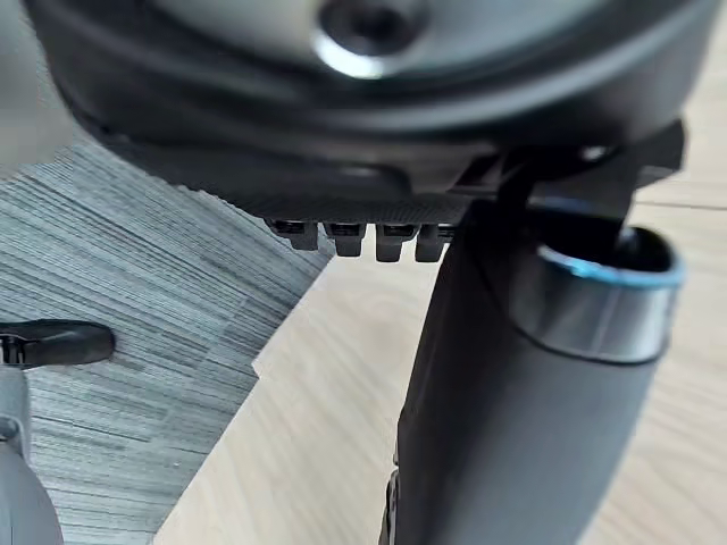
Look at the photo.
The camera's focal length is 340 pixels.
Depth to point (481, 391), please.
0.046 m or so.
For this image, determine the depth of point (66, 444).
About 0.545 m from the camera.
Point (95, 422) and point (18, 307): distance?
~0.223 m
